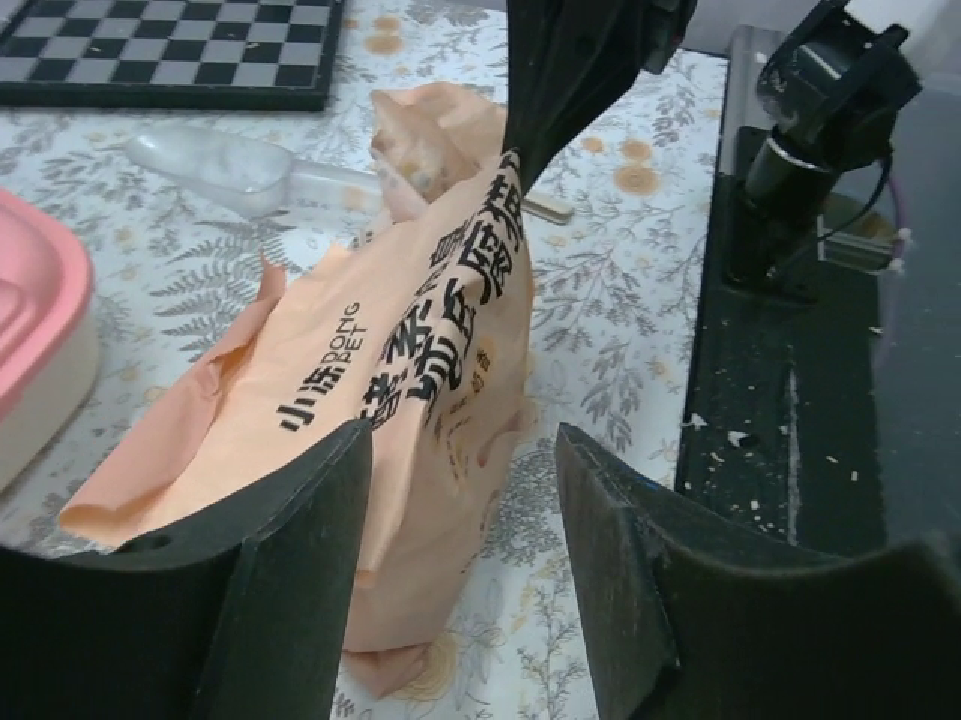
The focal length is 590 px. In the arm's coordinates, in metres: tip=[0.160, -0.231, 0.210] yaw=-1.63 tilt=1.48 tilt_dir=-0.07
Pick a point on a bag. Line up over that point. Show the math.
Bag: at (401, 333)
Spot straight below the gripper: (448, 579)
Gap right in the picture ≈ -0.020 m
Gap up in the picture ≈ 0.053 m
Picture right, in the arm's axes = (cos(yaw), sin(yaw)) = (cos(-1.63), sin(-1.63)) = (-0.059, -0.998)
Picture up, in the arm's axes = (-sin(yaw), cos(yaw)) = (0.998, -0.059)
Move = gap right · picture right + gap up · picture up = -0.020 · (-0.059, -0.998) + 0.053 · (0.998, -0.059) = (0.054, 0.017) m
Target = tip + move = (0.160, -0.231) + (0.054, 0.017) = (0.214, -0.214) m
Length of the move = √(0.054² + 0.017²) = 0.057 m
Lined up before moving (within 0.02 m)? 0.057 ≥ 0.02, so no
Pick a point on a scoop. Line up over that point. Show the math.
Scoop: at (248, 176)
Spot straight below the gripper: (448, 579)
Gap right in the picture ≈ -0.158 m
Gap up in the picture ≈ 0.302 m
Picture right, in the arm's axes = (cos(yaw), sin(yaw)) = (cos(-1.63), sin(-1.63)) = (-0.059, -0.998)
Picture up, in the arm's axes = (-sin(yaw), cos(yaw)) = (0.998, -0.059)
Move = gap right · picture right + gap up · picture up = -0.158 · (-0.059, -0.998) + 0.302 · (0.998, -0.059) = (0.311, 0.140) m
Target = tip + move = (0.160, -0.231) + (0.311, 0.140) = (0.471, -0.091) m
Length of the move = √(0.311² + 0.140²) = 0.341 m
Lined up before moving (within 0.02 m)? 0.341 ≥ 0.02, so no
